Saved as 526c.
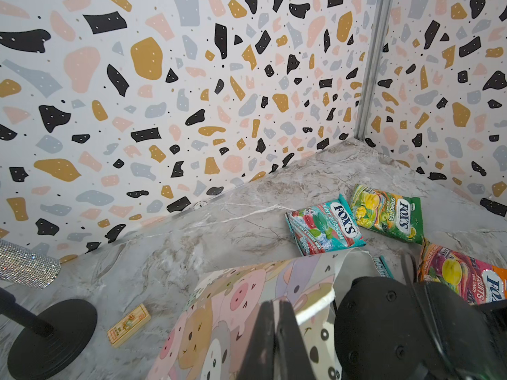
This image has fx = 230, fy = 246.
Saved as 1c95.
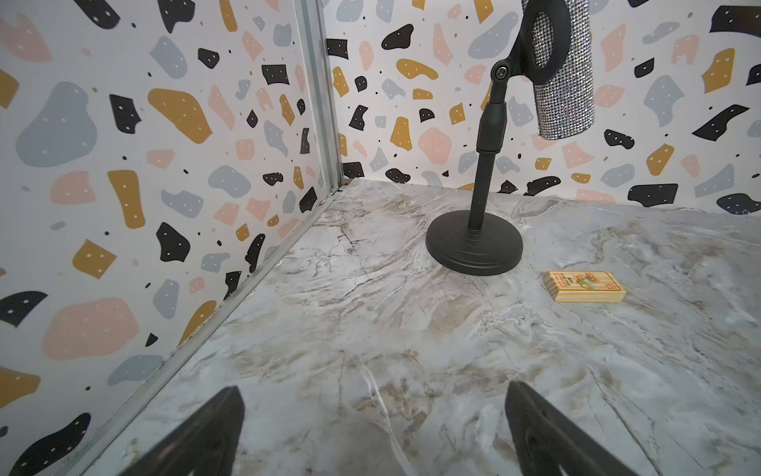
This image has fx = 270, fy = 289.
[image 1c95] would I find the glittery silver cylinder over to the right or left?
Right.
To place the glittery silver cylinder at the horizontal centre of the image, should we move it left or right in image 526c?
Right.
